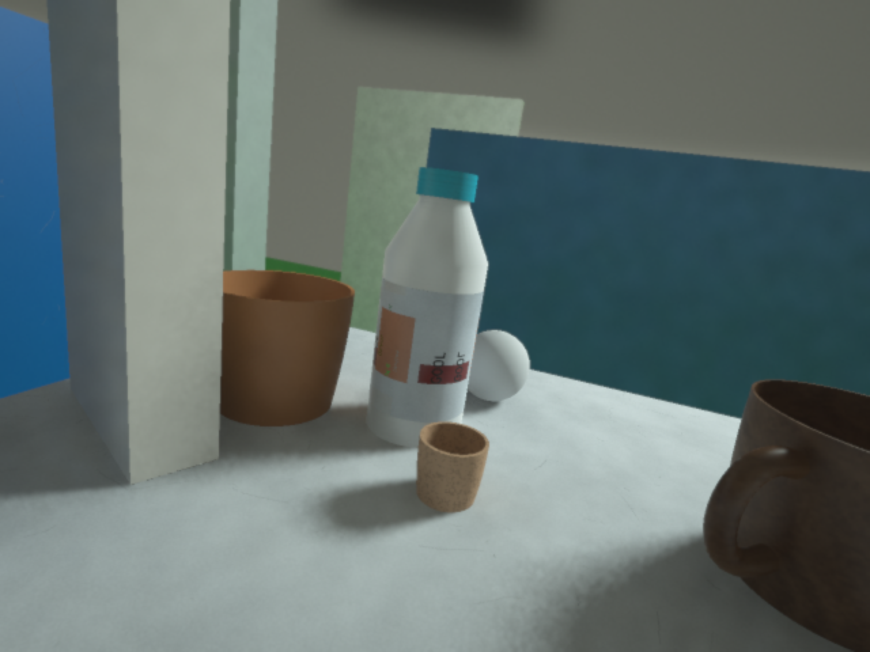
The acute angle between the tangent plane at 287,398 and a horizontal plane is 81°.
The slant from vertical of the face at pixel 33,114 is 0°.
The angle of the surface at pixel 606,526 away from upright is 90°.
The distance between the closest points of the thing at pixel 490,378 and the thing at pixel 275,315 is 7.8cm.
